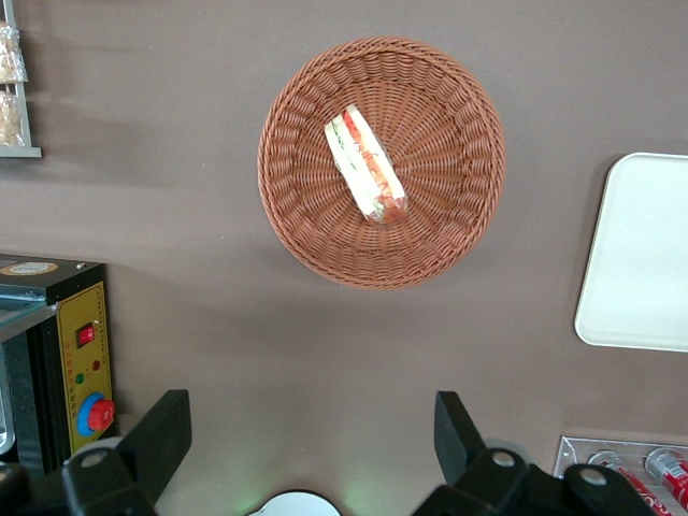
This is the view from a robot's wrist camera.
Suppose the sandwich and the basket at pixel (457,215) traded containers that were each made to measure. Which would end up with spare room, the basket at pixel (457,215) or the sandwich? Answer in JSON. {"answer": "the sandwich"}
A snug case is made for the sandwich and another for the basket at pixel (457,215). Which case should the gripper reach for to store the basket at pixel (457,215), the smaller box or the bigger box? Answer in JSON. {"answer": "the bigger box"}
